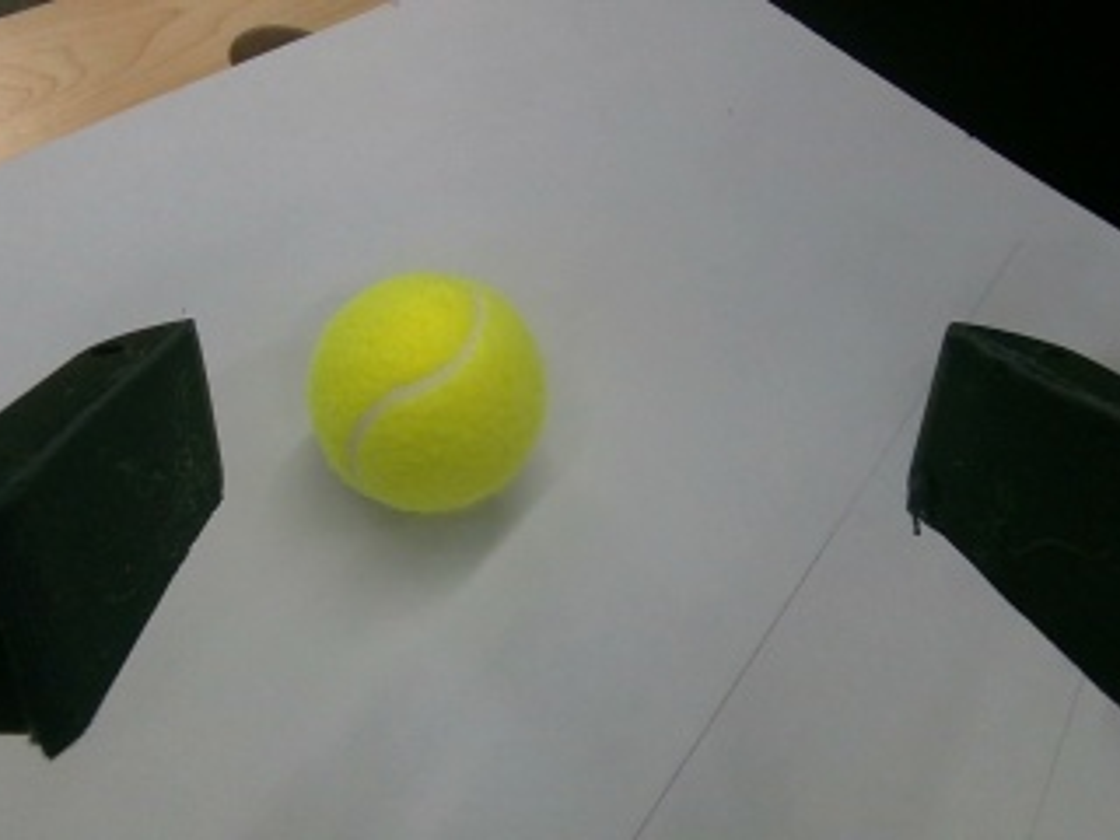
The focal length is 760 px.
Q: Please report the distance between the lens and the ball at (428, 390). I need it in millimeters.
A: 183
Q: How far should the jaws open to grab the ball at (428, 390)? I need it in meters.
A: 0.063
